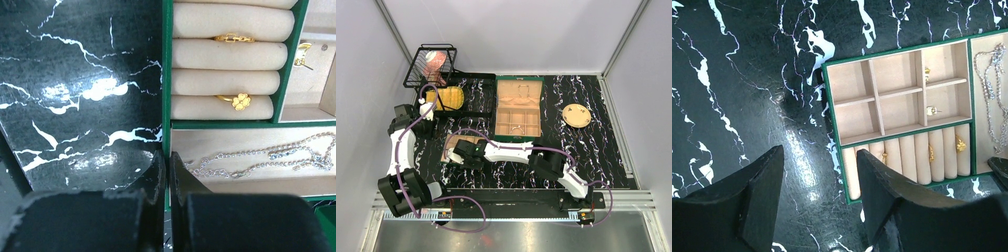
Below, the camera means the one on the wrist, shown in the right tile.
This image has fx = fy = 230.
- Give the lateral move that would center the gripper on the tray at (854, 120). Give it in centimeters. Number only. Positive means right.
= 3.5
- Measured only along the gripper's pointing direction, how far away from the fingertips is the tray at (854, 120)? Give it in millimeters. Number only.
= 90
